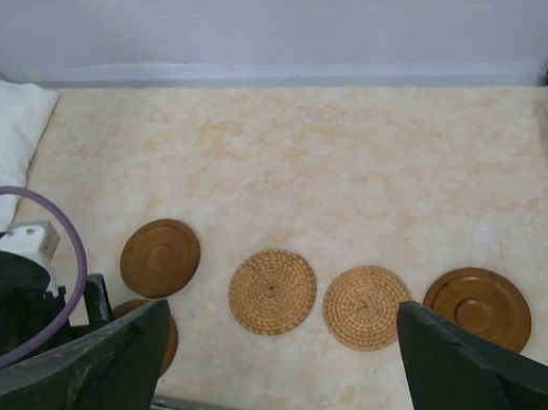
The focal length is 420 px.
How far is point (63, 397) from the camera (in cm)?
7.9
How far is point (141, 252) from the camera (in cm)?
55.0
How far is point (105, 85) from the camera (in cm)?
70.9
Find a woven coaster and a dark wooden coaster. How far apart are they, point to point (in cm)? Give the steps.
Woven coaster: pixel (274, 286), depth ~ 49.9 cm
Dark wooden coaster: pixel (476, 298), depth ~ 44.7 cm
Offset across the image ~ 22.1 cm
Depth offset = 49.9 - 44.7 = 5.2 cm
Distance = sqrt(offset across the image**2 + depth offset**2) = sqrt(22.1**2 + 5.2**2) = 22.7 cm
